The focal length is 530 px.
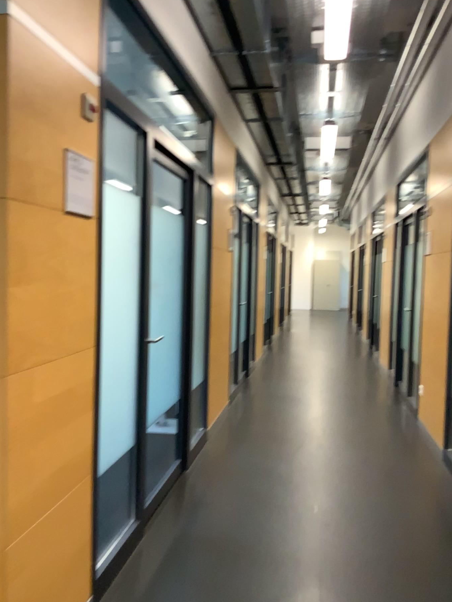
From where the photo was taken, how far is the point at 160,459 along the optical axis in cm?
391

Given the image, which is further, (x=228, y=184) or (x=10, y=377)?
(x=228, y=184)

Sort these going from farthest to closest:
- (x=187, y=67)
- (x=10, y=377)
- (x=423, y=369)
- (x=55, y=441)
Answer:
1. (x=423, y=369)
2. (x=187, y=67)
3. (x=55, y=441)
4. (x=10, y=377)

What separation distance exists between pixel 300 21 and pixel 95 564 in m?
3.68

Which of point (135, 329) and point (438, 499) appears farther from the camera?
point (438, 499)

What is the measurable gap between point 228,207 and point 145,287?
2389mm

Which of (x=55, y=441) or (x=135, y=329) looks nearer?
(x=55, y=441)

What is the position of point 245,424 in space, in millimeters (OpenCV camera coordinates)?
(174, 1105, 4763)

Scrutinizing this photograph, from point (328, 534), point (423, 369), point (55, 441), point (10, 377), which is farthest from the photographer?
point (423, 369)

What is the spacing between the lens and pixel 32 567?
170 cm

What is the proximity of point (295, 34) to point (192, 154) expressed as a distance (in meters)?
1.17

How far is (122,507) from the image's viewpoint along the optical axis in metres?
3.10

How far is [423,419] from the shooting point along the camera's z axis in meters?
4.58

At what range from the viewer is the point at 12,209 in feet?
4.99

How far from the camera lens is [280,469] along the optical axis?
373 cm

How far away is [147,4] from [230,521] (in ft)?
9.32

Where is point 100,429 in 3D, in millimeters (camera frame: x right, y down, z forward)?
(-540, 553, 2295)

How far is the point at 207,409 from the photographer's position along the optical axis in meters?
4.50

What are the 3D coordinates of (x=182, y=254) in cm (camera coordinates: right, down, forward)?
(-29, -31, 353)

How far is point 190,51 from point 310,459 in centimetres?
298

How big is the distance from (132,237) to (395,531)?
6.83ft

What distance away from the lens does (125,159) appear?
7.98 feet

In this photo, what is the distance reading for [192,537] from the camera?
2.78 m
